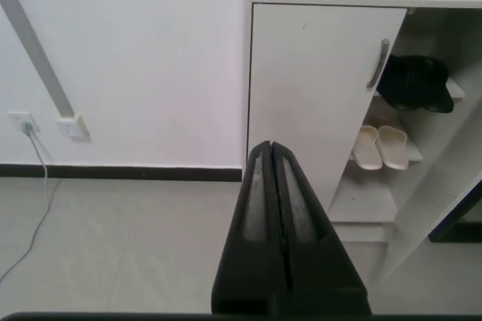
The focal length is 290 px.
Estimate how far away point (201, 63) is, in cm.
94.1
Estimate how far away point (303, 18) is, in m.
0.527
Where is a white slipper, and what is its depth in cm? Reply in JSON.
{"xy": [392, 137], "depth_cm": 95.2}
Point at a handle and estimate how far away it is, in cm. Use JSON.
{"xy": [384, 52], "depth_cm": 57.8}
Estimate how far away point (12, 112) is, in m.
1.088
